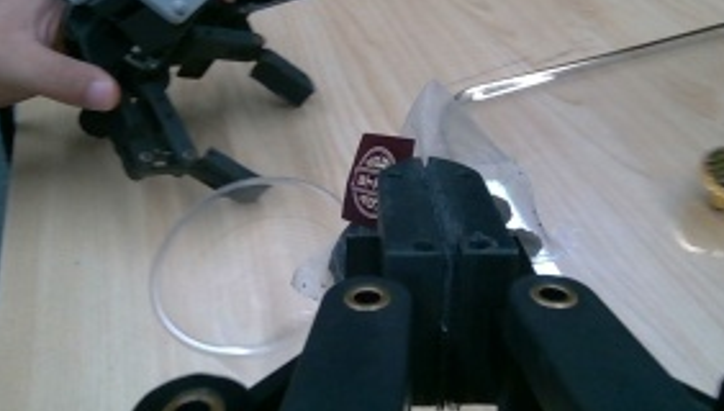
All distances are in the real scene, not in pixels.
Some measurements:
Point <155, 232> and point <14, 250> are 82 millimetres apart.
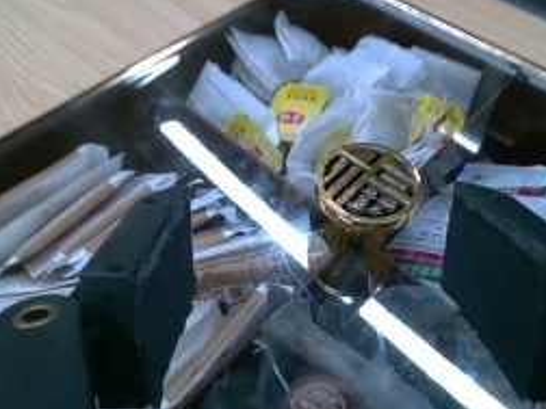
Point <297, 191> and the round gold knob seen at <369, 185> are 38 millimetres apart.
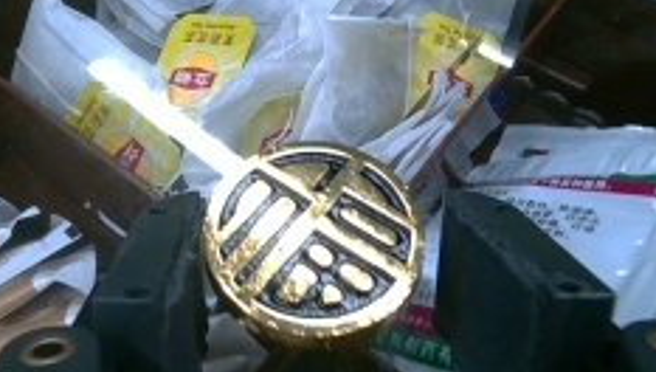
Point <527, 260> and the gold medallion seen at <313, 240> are 30 millimetres apart.
